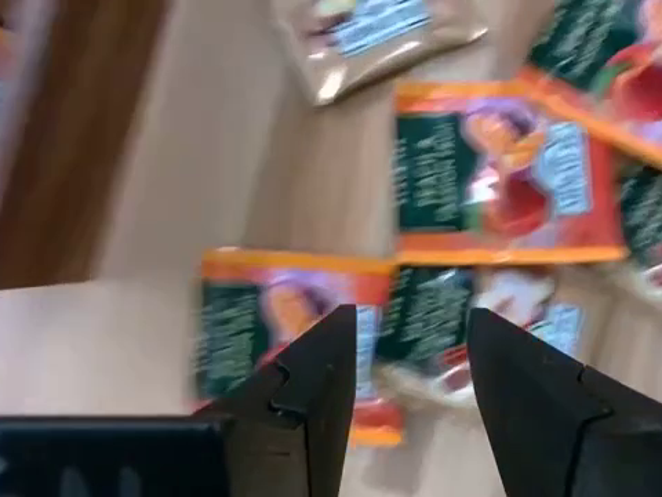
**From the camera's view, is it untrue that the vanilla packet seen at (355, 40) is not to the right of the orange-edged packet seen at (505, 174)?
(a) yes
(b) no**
(b)

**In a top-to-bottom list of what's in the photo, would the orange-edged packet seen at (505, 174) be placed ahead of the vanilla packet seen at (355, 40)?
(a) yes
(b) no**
(b)

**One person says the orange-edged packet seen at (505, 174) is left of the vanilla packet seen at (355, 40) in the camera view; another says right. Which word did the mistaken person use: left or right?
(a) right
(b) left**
(b)

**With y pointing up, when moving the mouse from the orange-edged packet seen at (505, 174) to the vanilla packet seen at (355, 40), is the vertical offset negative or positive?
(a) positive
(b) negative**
(a)

